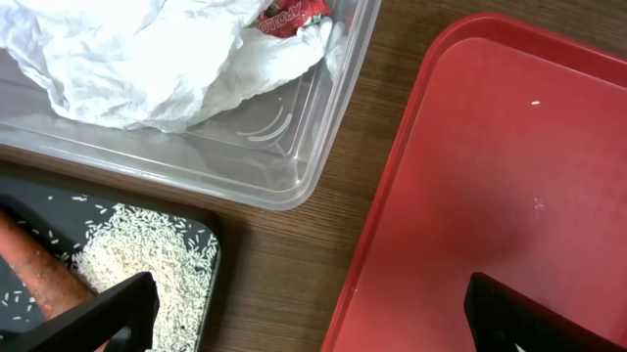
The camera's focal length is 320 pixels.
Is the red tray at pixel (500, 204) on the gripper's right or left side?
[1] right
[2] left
[1] right
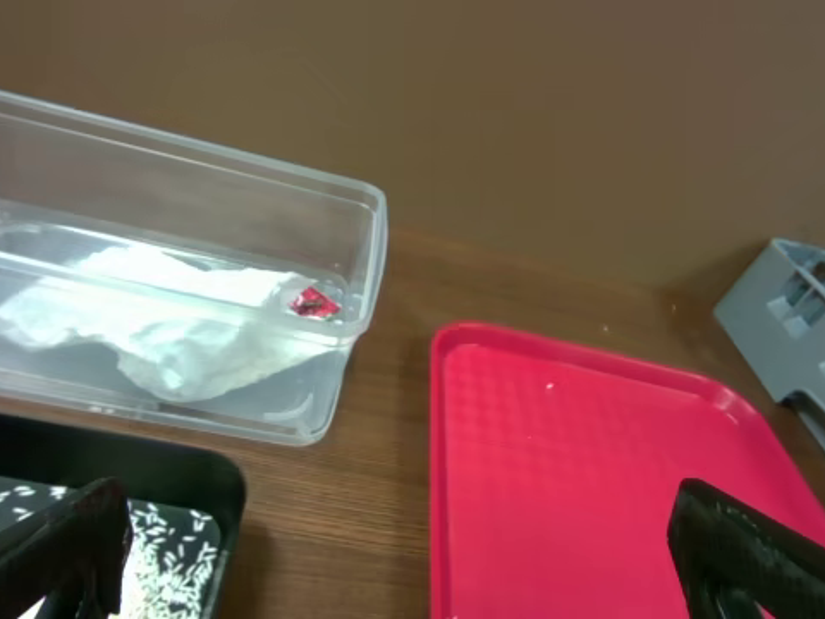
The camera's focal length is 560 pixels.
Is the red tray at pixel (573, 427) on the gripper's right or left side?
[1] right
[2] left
[1] right
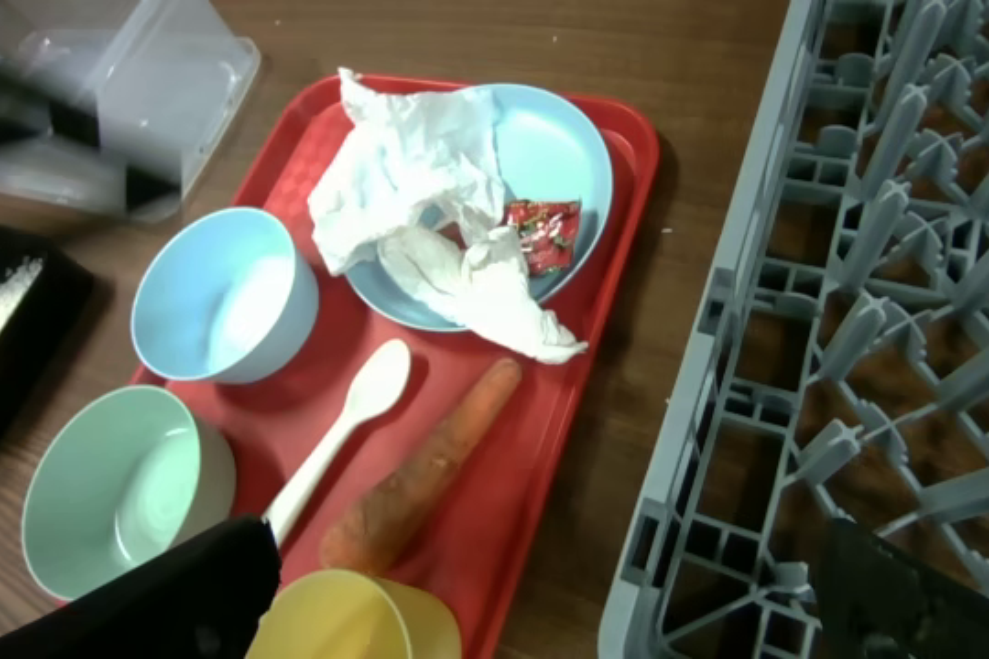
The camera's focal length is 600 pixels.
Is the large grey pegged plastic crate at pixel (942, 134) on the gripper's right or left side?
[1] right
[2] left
[1] right
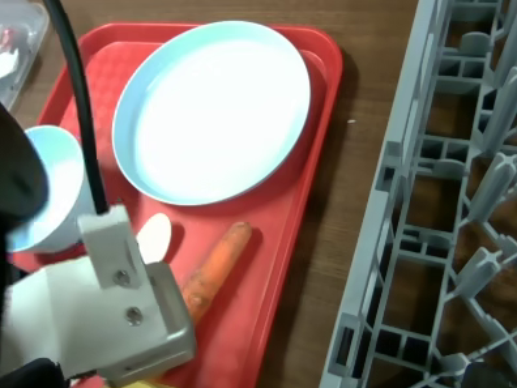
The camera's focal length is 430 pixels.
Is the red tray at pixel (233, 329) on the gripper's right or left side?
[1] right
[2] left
[2] left
